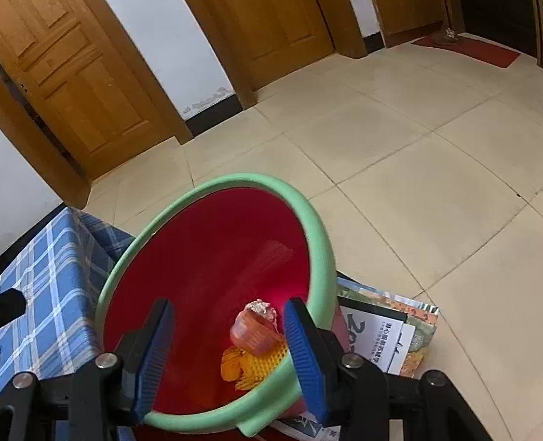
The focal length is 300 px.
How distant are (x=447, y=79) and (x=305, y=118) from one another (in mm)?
869

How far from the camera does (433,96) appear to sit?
47.99 inches

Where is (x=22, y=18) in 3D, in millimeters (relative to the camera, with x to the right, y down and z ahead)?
(-1495, -1341, 1027)

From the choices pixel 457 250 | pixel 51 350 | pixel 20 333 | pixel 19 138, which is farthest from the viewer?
pixel 19 138

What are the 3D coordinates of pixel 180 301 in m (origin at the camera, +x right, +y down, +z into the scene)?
(-0.121, 0.111, 0.378)

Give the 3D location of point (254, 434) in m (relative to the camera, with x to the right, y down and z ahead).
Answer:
(-0.006, 0.147, 0.167)

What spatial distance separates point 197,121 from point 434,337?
1.641 meters

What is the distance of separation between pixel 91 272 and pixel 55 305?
10.2 cm

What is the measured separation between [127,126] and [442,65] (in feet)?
6.859

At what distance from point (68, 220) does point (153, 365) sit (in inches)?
16.08

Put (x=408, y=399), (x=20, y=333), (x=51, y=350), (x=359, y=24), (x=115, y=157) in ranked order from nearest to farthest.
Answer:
(x=408, y=399), (x=51, y=350), (x=20, y=333), (x=359, y=24), (x=115, y=157)

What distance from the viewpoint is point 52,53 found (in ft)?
4.190

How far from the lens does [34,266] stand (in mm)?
325

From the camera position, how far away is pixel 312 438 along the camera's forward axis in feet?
1.017

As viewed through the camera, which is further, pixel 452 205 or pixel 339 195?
pixel 339 195

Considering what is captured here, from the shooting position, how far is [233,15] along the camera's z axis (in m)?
1.562

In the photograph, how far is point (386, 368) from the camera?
0.351 metres

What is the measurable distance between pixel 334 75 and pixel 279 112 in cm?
49.4

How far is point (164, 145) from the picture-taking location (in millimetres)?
1843

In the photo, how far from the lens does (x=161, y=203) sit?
138.5 centimetres

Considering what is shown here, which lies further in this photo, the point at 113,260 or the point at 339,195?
the point at 339,195

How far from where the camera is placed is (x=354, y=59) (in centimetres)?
179.5

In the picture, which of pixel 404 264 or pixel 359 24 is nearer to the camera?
pixel 404 264
